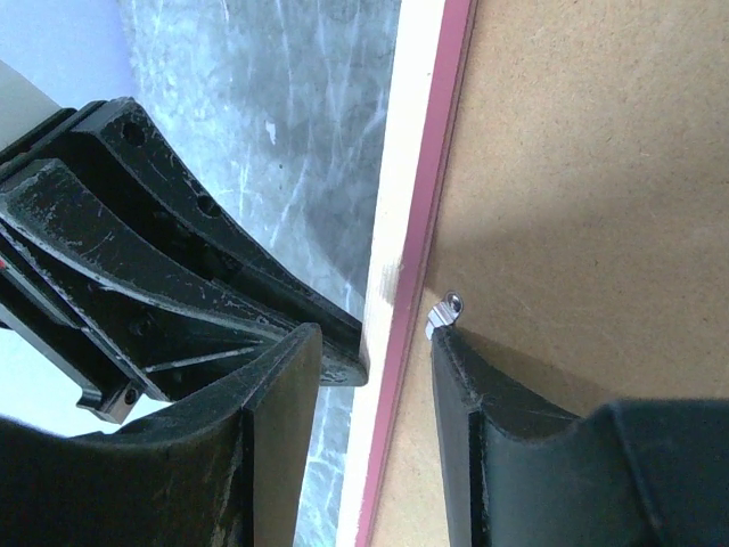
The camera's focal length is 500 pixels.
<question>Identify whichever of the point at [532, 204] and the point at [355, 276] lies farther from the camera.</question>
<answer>the point at [355, 276]</answer>
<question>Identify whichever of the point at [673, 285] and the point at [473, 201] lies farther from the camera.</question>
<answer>the point at [473, 201]</answer>
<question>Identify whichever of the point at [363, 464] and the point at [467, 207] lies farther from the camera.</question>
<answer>the point at [363, 464]</answer>
